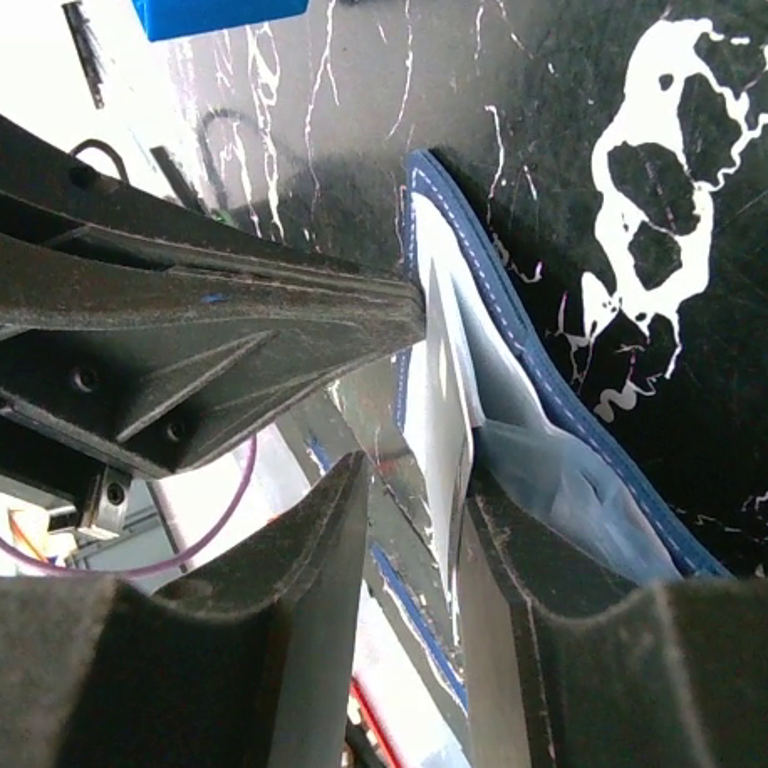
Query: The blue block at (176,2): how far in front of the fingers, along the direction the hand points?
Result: about 0.065 meters
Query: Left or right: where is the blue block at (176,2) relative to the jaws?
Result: left
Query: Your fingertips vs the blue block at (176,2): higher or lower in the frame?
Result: lower
